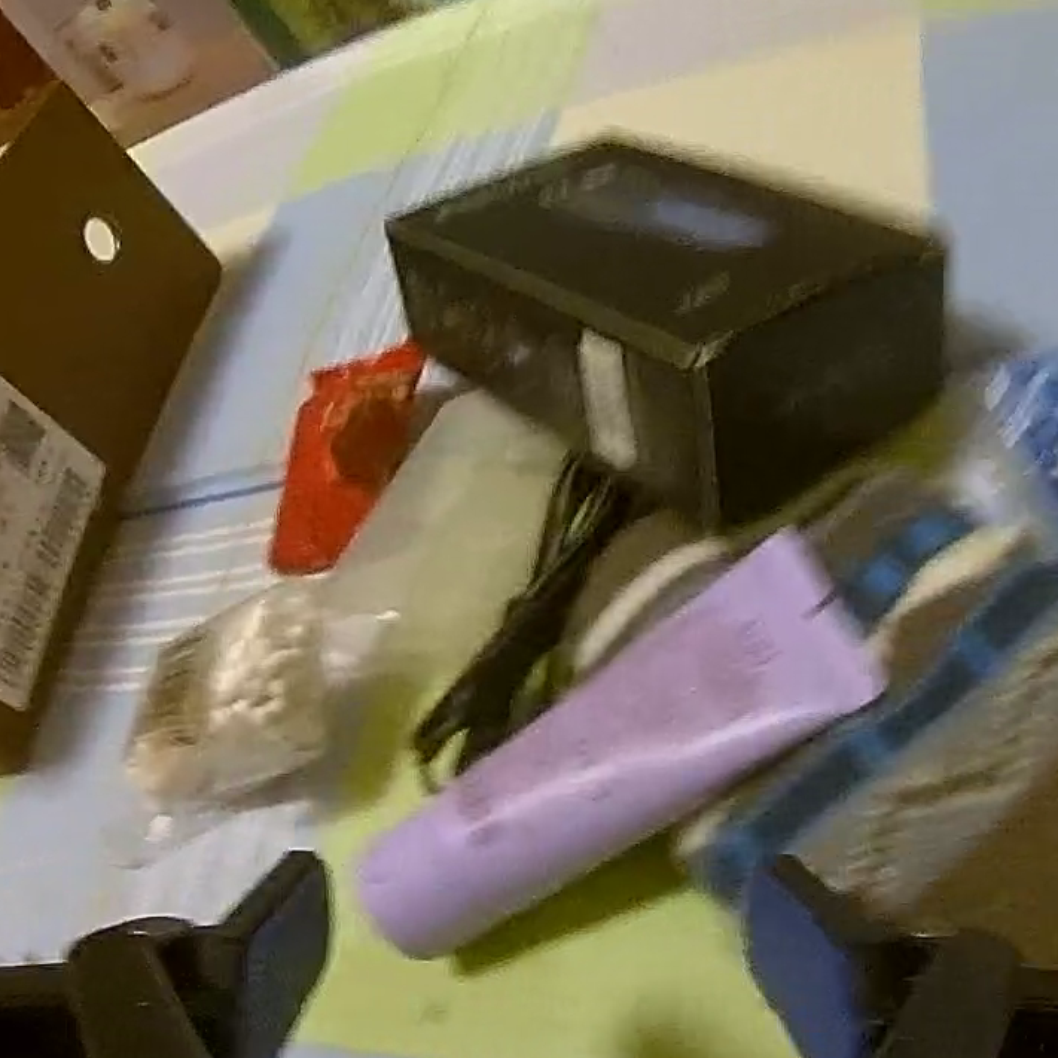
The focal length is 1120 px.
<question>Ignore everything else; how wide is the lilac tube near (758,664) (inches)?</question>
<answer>1.3 in</answer>
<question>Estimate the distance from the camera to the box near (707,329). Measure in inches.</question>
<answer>8.5 in</answer>
